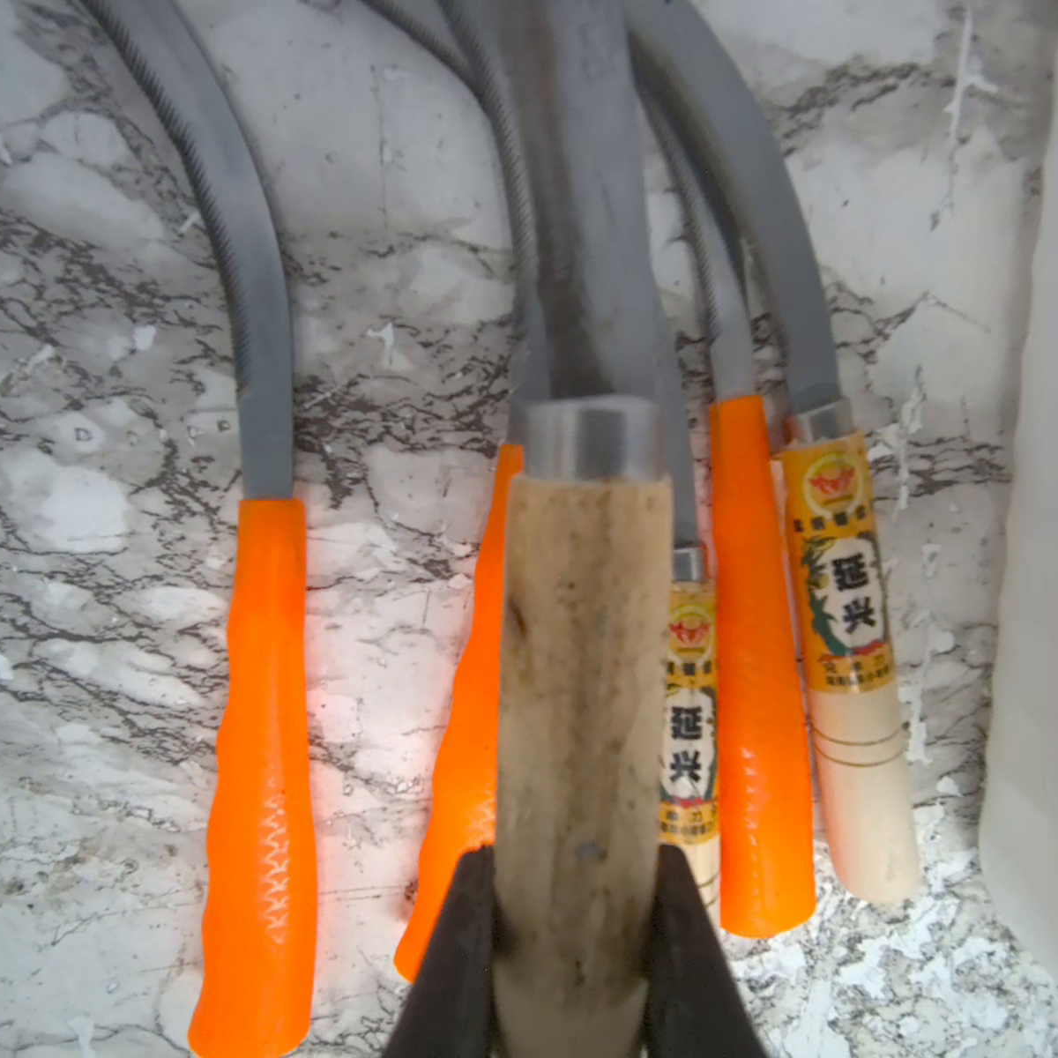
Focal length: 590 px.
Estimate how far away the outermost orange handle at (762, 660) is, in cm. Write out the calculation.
Physical size ≈ 14.4 cm
Edge pixels: (757, 396), (769, 935)
Size in pixels = √((769 - 757)² + (935 - 396)²) = 539 px
Distance from the camera = focal length × physical size / size in pixels = 590 × 14.4 / 539 = 15.8 cm
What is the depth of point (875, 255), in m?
0.16
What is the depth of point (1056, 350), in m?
0.15
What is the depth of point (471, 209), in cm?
14.7
